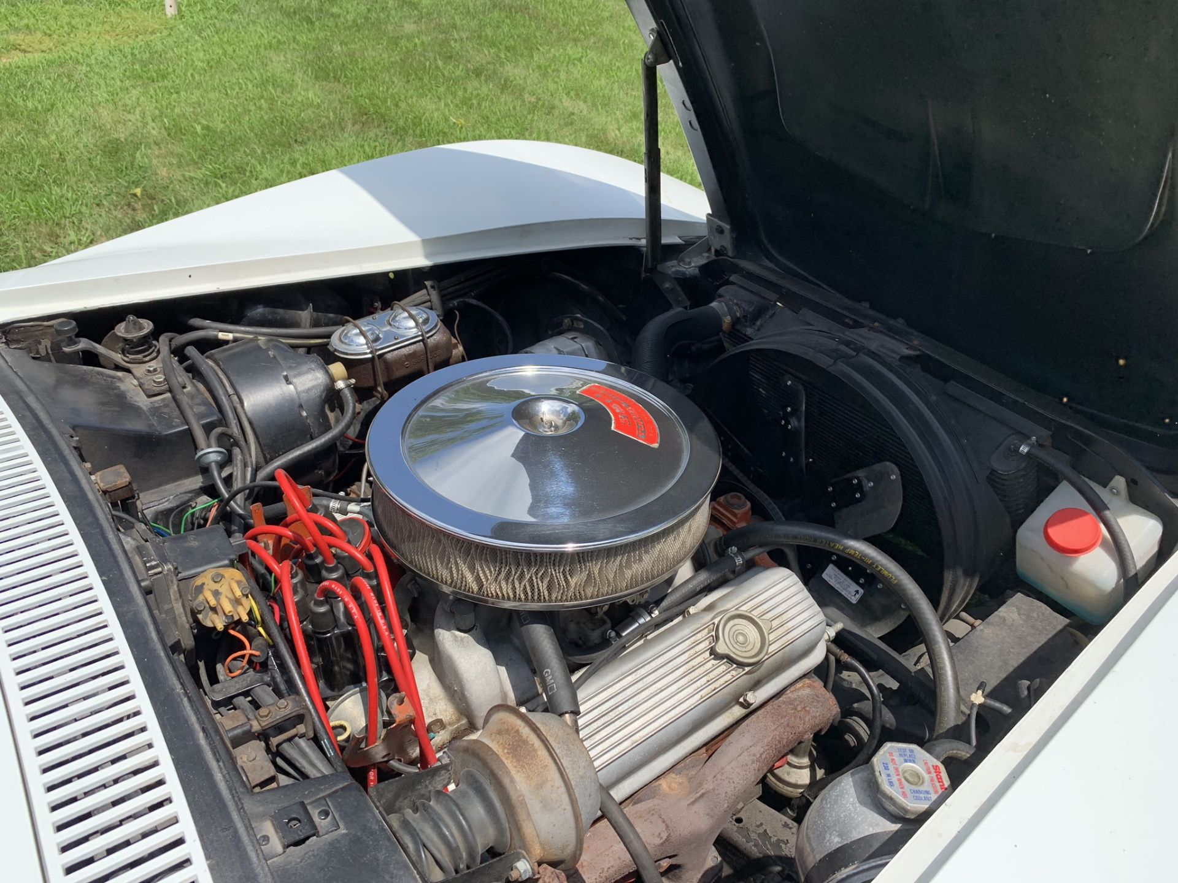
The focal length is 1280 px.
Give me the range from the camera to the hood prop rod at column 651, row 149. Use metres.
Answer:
1.73m
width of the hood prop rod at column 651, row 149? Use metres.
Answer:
0.02m
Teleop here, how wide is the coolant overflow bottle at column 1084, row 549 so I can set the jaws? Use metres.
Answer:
0.16m
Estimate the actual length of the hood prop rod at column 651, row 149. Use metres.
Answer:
0.33m
